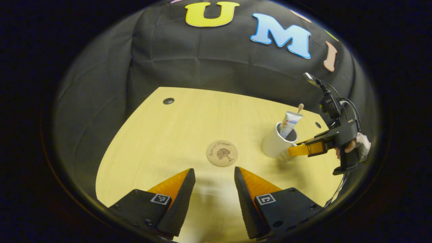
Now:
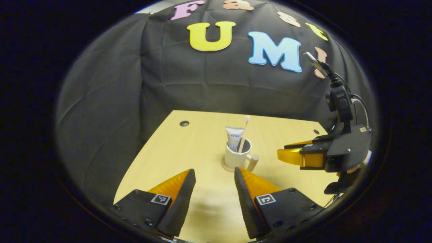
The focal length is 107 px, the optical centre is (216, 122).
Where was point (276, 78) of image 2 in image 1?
[281, 60]
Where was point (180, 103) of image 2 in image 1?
[168, 79]
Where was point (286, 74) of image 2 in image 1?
[292, 58]
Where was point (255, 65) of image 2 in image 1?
[258, 43]
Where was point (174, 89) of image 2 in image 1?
[163, 65]
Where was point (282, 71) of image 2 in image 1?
[289, 54]
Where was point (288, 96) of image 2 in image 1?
[290, 80]
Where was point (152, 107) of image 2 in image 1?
[139, 85]
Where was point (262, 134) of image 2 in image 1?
[260, 119]
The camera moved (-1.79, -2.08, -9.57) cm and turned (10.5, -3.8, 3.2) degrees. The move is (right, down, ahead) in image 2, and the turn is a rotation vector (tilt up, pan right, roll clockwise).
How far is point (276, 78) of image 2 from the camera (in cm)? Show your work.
Match in image 1: (281, 60)
Lens distortion: too large to triangulate
Depth ≈ 62.5 cm
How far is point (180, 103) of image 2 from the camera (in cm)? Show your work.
Match in image 1: (168, 79)
Lens distortion: too large to triangulate
Depth ≈ 84.4 cm
